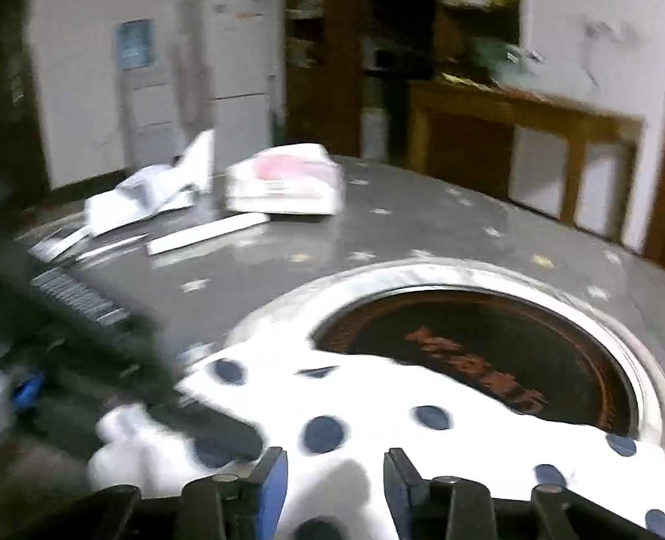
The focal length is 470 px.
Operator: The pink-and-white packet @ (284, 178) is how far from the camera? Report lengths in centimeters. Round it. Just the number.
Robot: 51
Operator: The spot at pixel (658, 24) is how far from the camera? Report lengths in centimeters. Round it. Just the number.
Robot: 144
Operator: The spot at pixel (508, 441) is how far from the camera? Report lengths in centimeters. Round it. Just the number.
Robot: 19
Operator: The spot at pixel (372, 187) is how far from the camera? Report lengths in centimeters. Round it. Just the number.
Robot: 66
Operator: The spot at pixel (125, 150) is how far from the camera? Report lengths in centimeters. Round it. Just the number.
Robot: 326
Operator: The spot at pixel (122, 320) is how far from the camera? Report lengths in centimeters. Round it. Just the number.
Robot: 15
